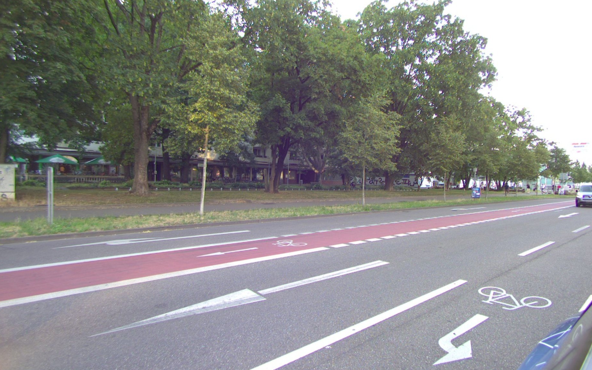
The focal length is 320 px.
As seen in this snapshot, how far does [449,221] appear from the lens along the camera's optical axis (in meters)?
12.8

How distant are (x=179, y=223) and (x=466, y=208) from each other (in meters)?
17.6

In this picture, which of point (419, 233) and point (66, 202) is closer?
point (419, 233)

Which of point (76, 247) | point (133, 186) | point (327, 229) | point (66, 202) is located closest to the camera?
point (76, 247)

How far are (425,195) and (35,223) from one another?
30.5 metres

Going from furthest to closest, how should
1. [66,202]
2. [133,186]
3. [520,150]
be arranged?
[520,150]
[133,186]
[66,202]

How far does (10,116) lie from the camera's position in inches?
459

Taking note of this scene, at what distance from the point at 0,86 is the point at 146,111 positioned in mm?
9483

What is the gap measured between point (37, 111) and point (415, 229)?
13495 millimetres

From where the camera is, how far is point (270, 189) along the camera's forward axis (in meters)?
23.5

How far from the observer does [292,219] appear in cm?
1334

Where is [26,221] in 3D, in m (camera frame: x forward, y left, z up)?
(9.78, 8.32, -1.09)

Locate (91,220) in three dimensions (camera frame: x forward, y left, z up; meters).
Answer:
(10.40, 6.68, -1.12)

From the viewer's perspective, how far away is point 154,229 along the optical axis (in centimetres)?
981

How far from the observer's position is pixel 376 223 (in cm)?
1208

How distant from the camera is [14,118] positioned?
10207 millimetres

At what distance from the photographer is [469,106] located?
29.4 metres

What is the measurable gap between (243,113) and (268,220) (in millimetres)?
4083

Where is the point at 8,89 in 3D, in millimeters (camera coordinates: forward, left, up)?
(10105, 9188, 2931)

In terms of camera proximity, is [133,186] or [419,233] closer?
[419,233]

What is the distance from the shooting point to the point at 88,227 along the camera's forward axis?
29.4 feet

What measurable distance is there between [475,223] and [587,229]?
3.43 meters
